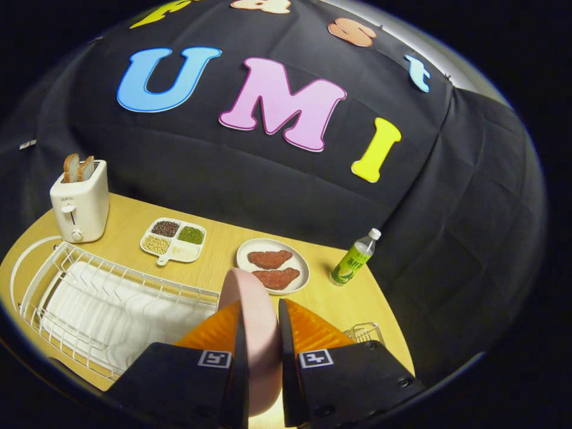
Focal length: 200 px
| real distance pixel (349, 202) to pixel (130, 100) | 900 mm |
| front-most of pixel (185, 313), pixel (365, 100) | pixel (185, 313) |
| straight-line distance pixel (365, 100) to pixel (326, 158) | 306 mm |
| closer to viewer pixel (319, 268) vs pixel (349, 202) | pixel (319, 268) |
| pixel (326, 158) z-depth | 630 mm |
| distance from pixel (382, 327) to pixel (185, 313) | 496 mm |
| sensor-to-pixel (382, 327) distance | 401 mm |
